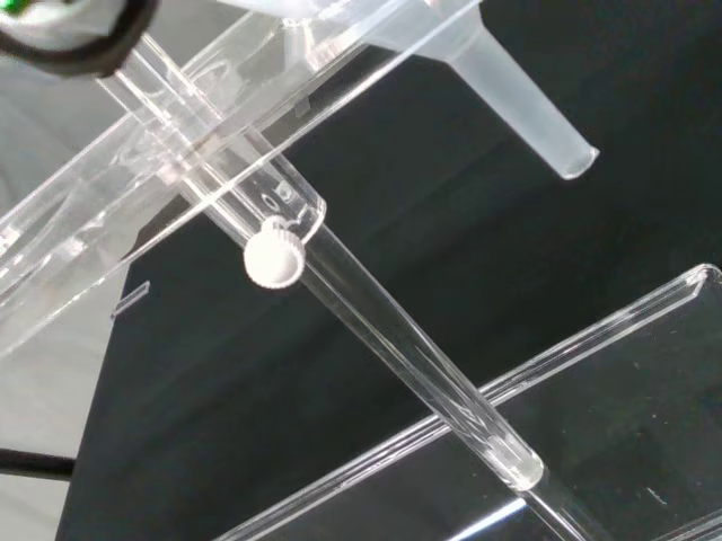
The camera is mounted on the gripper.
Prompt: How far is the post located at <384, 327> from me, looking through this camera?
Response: 20.3 centimetres

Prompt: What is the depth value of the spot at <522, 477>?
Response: 25.4 centimetres

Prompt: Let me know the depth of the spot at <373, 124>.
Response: 58.7 centimetres

